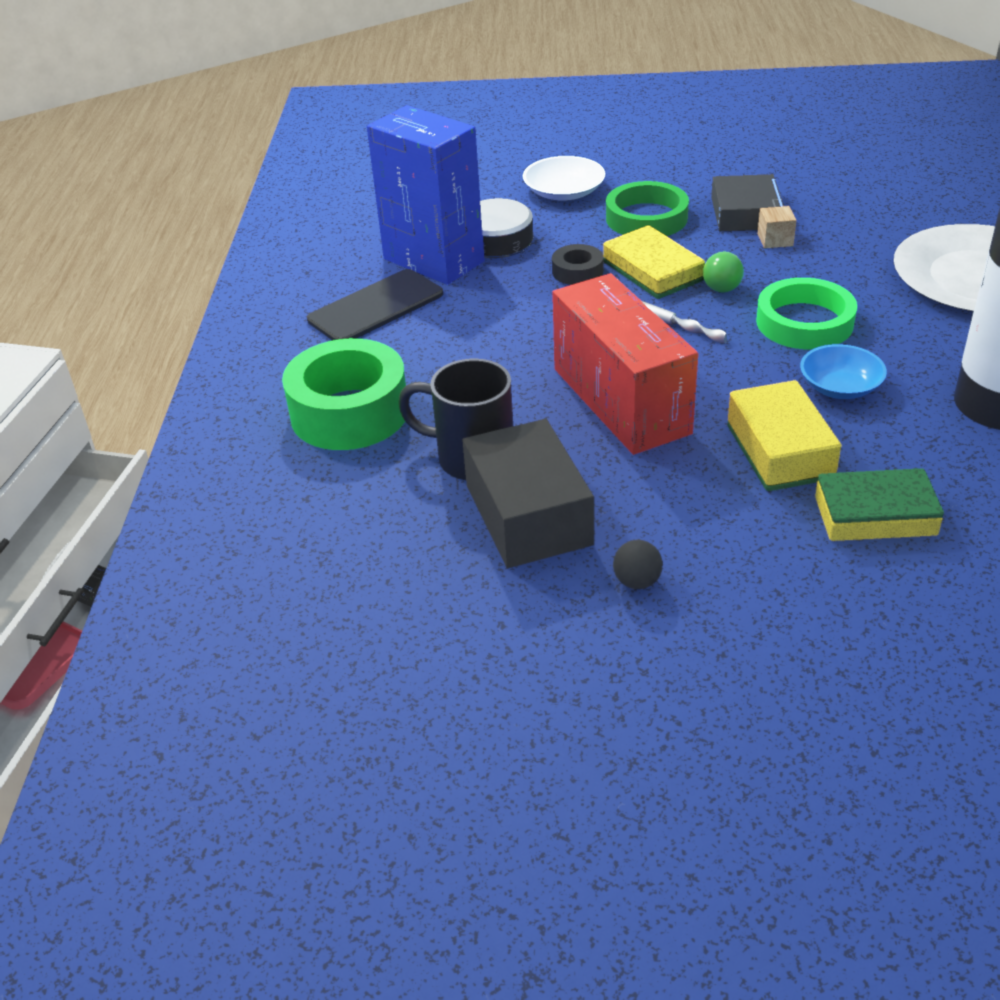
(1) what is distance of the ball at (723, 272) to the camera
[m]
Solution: 1.3 metres
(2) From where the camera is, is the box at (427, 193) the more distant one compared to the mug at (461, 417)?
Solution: yes
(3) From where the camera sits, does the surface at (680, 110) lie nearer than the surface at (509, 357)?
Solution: no
